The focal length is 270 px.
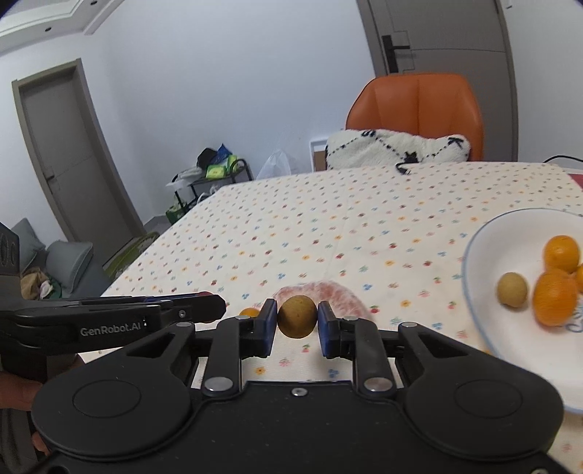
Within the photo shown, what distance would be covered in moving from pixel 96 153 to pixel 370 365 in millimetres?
2954

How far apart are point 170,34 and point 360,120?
1.799m

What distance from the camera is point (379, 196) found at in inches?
14.80

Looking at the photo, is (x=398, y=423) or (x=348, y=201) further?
(x=348, y=201)

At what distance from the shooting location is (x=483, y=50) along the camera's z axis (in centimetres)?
100.7

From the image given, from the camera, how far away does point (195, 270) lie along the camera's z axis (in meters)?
0.331

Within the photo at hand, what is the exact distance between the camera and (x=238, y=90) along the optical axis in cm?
165.9

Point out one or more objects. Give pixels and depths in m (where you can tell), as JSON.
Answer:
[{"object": "rack", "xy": [215, 182]}, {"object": "white plate", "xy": [485, 255], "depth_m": 0.184}, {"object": "round yellow-brown fruit", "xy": [297, 315], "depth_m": 0.125}]

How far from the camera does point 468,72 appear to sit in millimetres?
1134

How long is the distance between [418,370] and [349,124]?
93.7 cm

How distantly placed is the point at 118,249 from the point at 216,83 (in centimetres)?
189.4

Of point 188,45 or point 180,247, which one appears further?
point 188,45

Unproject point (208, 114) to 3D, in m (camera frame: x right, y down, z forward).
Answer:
(-0.693, -0.961, 1.827)

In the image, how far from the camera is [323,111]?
5.245 ft

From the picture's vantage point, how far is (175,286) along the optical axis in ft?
1.024

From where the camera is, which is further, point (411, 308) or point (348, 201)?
point (348, 201)

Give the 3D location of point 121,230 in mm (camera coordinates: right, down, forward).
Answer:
(-1847, -110, 2396)

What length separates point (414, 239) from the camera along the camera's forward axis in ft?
0.901
